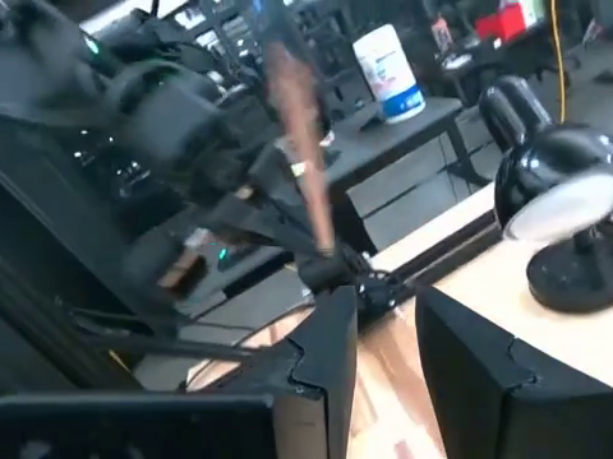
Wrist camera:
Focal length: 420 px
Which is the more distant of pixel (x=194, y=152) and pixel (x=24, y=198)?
Pixel (x=24, y=198).
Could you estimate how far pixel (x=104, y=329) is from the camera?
61.8 cm.
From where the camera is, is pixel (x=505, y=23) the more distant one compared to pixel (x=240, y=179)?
Yes.
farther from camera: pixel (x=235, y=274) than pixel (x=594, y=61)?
No.
